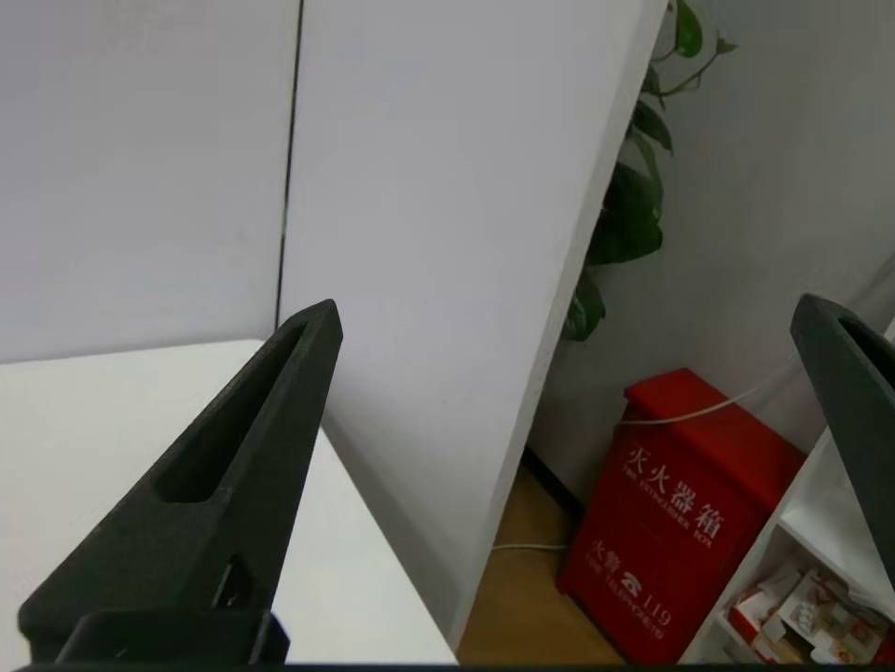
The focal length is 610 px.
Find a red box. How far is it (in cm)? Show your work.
Pixel: (696, 474)
Edges: (600, 479), (737, 566)
Size in the image = sqrt((737 - 600)^2 + (566 - 479)^2) = 162 px
Physical size ≈ 31.8 cm
Depth = focal length * physical size / size in the image = 610 * 31.8 / 162 = 119.7 cm
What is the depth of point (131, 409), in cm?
63.2
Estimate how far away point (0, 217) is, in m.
0.574
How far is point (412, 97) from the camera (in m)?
0.542
